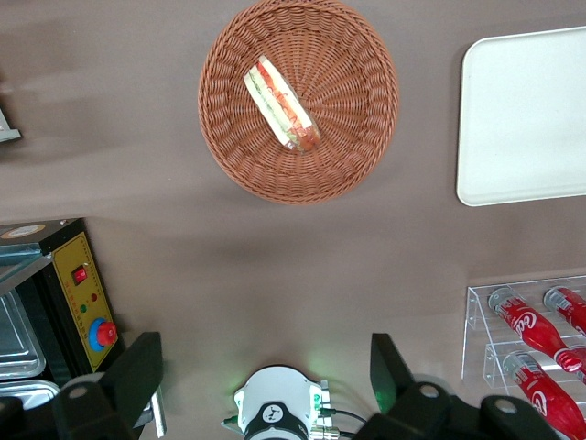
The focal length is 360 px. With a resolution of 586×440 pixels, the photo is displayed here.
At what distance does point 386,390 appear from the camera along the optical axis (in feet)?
0.397

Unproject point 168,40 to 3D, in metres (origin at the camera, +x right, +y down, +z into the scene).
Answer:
(-0.192, -0.280, 0.537)

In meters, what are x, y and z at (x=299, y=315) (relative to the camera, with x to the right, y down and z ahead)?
(0.009, 0.180, 0.705)

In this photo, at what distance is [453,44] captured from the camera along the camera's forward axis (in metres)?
0.541

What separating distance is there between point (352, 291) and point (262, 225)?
8.49 inches

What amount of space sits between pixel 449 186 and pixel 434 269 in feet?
0.531

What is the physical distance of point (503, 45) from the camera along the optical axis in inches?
21.27

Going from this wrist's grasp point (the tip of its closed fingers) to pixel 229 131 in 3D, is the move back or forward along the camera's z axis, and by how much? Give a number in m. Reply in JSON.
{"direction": "forward", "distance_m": 0.401}

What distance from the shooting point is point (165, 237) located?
646 millimetres

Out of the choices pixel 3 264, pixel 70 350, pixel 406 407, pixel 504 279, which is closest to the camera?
pixel 406 407

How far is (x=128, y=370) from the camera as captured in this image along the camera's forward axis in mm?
118

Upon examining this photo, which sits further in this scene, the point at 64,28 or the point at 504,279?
the point at 504,279

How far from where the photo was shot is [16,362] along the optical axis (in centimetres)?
61.0

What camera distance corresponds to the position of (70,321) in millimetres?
570

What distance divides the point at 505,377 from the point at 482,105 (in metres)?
0.526

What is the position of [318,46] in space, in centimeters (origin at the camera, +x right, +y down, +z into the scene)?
(3.4, -26.6, 52.7)

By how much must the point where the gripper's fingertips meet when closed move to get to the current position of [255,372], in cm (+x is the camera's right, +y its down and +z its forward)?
(-7.4, 26.3, 59.4)

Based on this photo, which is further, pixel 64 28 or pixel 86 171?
pixel 86 171

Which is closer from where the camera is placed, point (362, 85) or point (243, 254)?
point (362, 85)

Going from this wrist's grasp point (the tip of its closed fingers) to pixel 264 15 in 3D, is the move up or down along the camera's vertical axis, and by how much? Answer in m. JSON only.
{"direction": "up", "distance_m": 0.338}

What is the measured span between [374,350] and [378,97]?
472 mm

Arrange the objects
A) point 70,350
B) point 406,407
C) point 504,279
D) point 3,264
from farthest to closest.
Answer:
1. point 504,279
2. point 70,350
3. point 3,264
4. point 406,407

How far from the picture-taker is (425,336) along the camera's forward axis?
72.4cm

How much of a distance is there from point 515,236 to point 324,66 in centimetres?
46.0

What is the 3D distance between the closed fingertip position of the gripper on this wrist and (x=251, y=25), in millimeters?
466

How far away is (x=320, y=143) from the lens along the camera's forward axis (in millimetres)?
575

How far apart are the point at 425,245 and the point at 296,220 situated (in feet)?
0.799
